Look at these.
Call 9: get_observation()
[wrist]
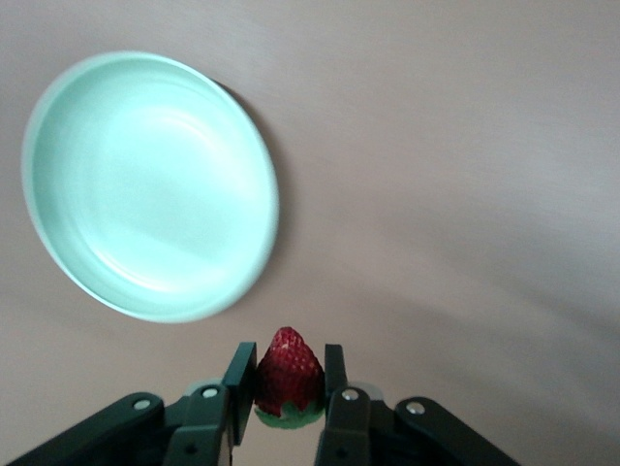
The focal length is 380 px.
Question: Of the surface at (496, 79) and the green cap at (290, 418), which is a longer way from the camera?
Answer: The surface at (496, 79) is deeper.

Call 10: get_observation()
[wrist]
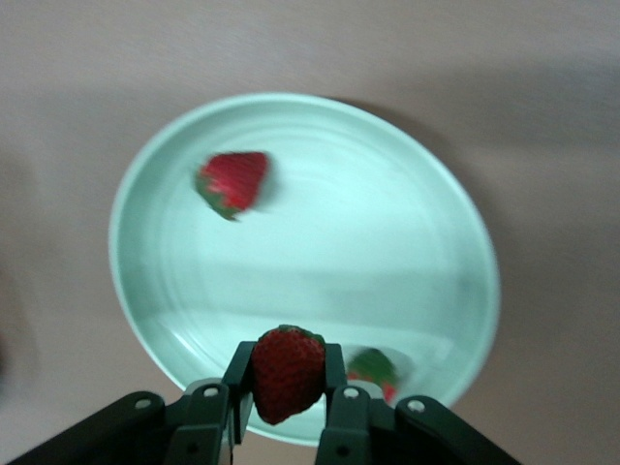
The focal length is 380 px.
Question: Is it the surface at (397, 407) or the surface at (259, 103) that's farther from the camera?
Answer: I think the surface at (259, 103).

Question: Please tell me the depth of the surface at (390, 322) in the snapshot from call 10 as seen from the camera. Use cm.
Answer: 20.6 cm, roughly.

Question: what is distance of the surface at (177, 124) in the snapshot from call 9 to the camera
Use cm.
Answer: I'd estimate 27.9 cm.

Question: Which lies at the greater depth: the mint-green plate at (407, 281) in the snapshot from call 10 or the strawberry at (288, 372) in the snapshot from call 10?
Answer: The mint-green plate is farther.

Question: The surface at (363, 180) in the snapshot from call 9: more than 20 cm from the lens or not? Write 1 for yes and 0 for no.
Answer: 1

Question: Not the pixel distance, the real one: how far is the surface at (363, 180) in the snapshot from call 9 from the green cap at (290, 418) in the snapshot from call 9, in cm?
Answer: Roughly 17.9 cm.

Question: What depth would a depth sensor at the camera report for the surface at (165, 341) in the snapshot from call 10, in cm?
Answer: The depth is 22.9 cm.

